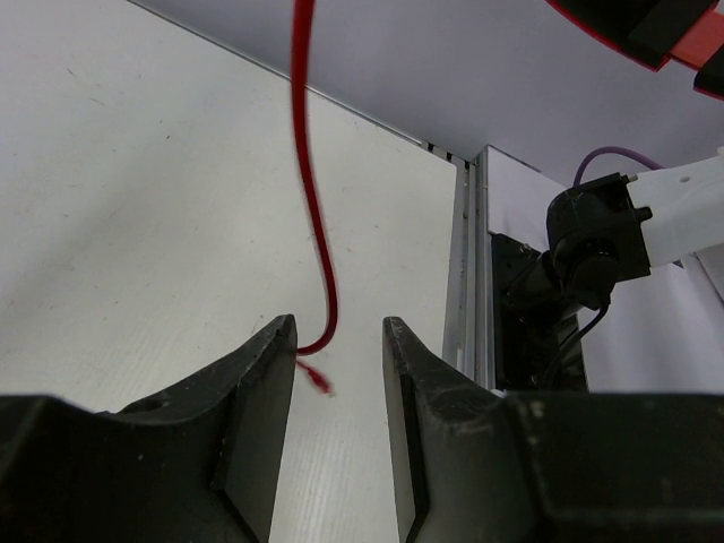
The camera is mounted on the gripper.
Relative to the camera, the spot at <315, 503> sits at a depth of 27.3 cm.
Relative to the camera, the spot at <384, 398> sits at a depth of 33.6 cm.
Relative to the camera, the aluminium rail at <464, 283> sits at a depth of 46.1 cm.
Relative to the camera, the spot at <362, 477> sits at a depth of 29.4 cm.
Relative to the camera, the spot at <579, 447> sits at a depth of 3.2 cm.
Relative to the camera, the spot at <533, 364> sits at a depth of 40.6 cm.
